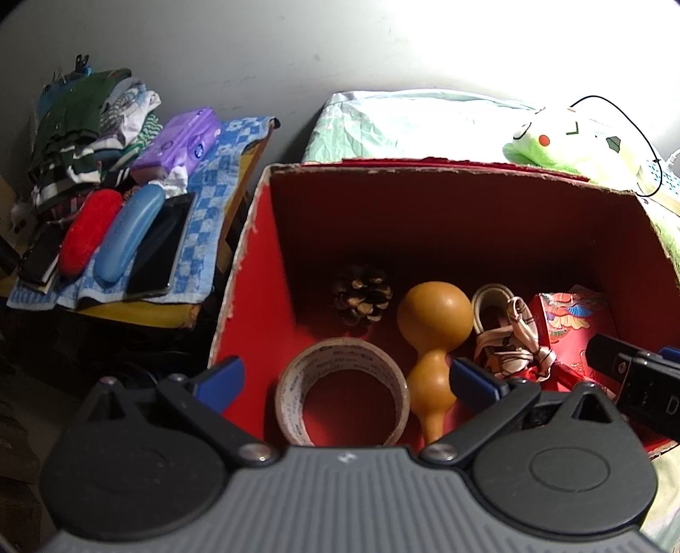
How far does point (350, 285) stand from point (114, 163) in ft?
1.644

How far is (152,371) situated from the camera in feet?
2.288

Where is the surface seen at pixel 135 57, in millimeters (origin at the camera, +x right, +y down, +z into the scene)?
(-480, -504, 445)

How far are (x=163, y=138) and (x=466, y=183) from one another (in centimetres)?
47.4

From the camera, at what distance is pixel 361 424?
0.230 metres

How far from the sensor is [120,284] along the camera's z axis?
13.57 inches

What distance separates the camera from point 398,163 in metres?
0.196

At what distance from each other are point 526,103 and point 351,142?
1.285ft

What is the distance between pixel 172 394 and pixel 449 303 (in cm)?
19.1

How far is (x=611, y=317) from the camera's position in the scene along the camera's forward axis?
210 millimetres

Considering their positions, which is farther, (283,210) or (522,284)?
(522,284)

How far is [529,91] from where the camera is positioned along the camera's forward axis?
1.539 feet

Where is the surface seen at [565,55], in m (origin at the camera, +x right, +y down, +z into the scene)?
(0.413, -0.437, 0.378)

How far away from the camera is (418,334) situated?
0.740ft

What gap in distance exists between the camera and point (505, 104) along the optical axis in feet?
1.566

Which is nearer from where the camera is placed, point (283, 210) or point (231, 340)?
point (231, 340)

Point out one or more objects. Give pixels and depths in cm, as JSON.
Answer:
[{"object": "tape roll", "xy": [342, 389], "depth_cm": 24.6}]

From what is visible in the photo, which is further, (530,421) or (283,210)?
(283,210)
